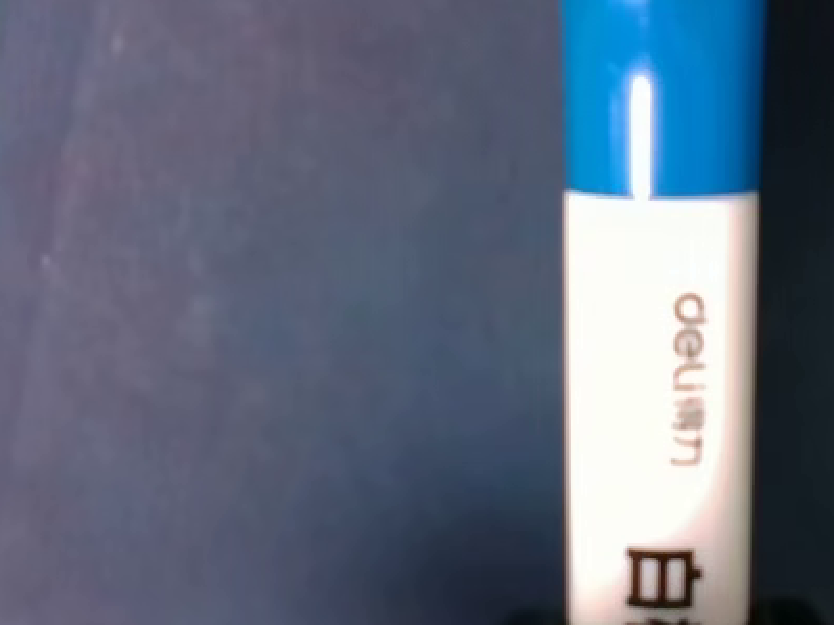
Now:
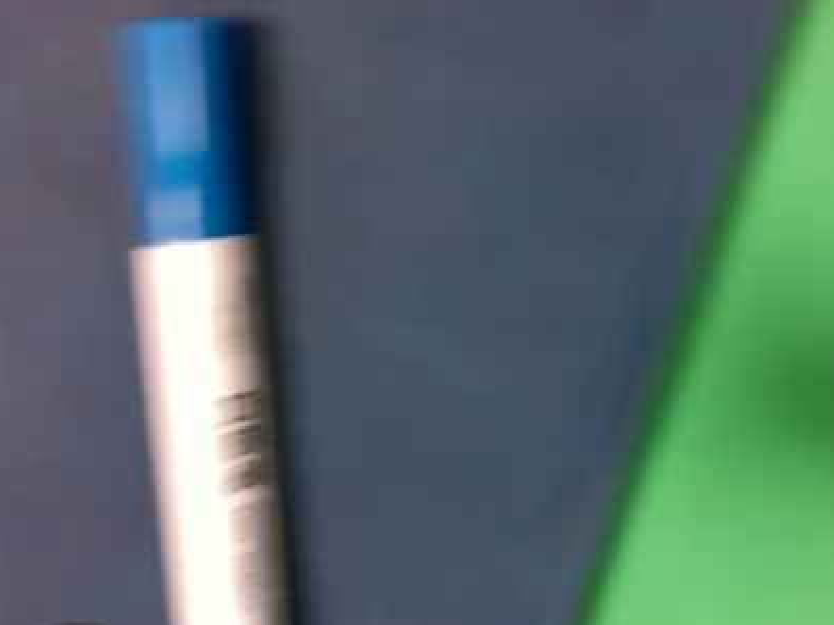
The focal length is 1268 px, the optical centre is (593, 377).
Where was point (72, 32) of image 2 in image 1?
out of view
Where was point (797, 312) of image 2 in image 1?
out of view
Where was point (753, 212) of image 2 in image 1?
out of view
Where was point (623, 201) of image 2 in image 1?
out of view
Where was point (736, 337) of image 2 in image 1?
out of view
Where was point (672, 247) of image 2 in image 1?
out of view
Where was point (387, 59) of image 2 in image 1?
out of view
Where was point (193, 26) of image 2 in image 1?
out of view
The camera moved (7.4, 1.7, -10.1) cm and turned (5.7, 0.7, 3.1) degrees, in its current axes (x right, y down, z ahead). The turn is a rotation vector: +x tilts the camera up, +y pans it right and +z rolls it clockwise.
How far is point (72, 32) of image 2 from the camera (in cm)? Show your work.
Match in image 1: out of view, so can't triangulate
Depth ~ 23.9 cm
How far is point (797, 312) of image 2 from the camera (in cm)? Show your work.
Match in image 1: out of view, so can't triangulate
Depth ~ 25.9 cm
